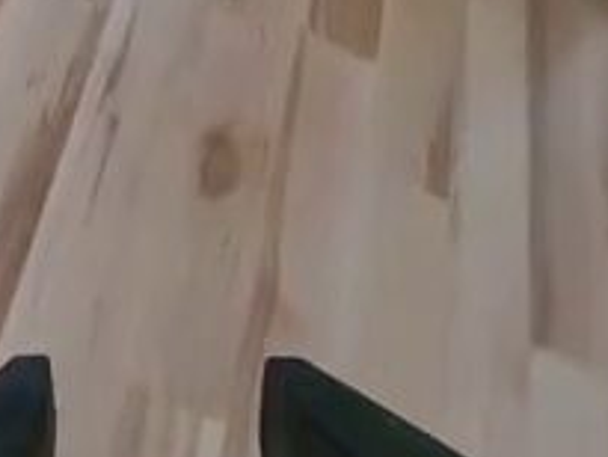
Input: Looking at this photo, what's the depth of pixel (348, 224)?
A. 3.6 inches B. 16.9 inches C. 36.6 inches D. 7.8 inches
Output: B.
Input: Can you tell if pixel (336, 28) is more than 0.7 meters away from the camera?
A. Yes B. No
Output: B.
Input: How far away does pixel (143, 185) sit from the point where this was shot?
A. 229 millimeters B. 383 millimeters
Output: B.
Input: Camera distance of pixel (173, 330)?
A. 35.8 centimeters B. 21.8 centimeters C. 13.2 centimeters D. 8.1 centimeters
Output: A.
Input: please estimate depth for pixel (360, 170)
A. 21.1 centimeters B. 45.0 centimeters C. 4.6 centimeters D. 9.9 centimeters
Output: B.
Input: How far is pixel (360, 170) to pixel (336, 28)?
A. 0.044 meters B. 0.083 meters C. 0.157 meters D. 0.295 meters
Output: B.
